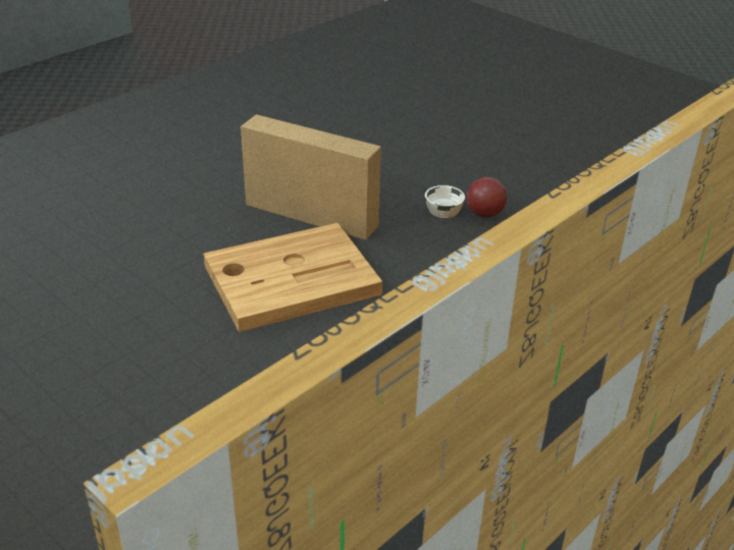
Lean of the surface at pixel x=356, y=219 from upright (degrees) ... 0
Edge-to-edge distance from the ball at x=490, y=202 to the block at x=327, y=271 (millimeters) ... 187
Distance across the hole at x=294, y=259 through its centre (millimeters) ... 28
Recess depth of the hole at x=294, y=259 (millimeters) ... 6
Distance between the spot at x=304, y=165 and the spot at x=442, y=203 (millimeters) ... 220
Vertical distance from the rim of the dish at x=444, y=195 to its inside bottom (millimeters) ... 18
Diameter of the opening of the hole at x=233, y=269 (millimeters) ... 28
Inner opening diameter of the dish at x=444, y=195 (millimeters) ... 53
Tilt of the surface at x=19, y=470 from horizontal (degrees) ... 0
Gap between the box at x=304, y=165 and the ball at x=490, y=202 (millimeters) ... 129
